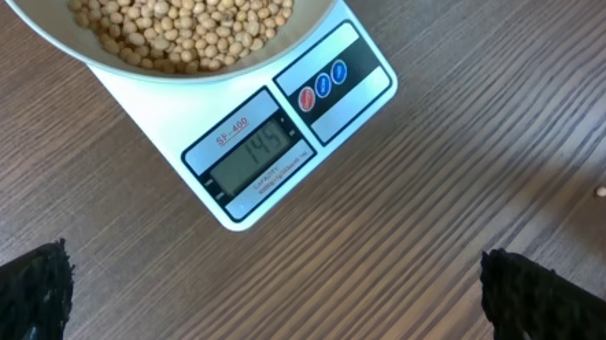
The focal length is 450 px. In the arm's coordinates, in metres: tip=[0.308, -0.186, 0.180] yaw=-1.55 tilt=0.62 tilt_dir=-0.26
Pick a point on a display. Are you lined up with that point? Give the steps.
Display: at (239, 167)
Where the gripper would land, going straight down: (227, 209)
Gap right in the image ≈ 0.007 m
Gap up in the image ≈ 0.025 m
Image right, in the arm's axes = (cos(yaw), sin(yaw)) = (cos(-1.55), sin(-1.55)) = (0.021, -1.000)
Image up, in the arm's axes = (-sin(yaw), cos(yaw)) = (1.000, 0.021)
Move = gap right · image right + gap up · image up = 0.007 · (0.021, -1.000) + 0.025 · (1.000, 0.021) = (0.025, -0.006) m
Goal = tip + move = (0.308, -0.186) + (0.025, -0.006) = (0.333, -0.192) m
Distance to move = √(0.025² + (-0.006)²) = 0.026 m
Lined up (within 0.02 m)? 0.026 ≥ 0.02, so no
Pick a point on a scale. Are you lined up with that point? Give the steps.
Scale: at (246, 132)
Where the gripper would land, going straight down: (227, 209)
Gap right in the image ≈ 0.010 m
Gap up in the image ≈ 0.047 m
Image right, in the arm's axes = (cos(yaw), sin(yaw)) = (cos(-1.55), sin(-1.55)) = (0.021, -1.000)
Image up, in the arm's axes = (-sin(yaw), cos(yaw)) = (1.000, 0.021)
Move = gap right · image right + gap up · image up = 0.010 · (0.021, -1.000) + 0.047 · (1.000, 0.021) = (0.047, -0.009) m
Goal = tip + move = (0.308, -0.186) + (0.047, -0.009) = (0.355, -0.195) m
Distance to move = √(0.047² + (-0.009)²) = 0.048 m
Lined up (within 0.02 m)? 0.048 ≥ 0.02, so no
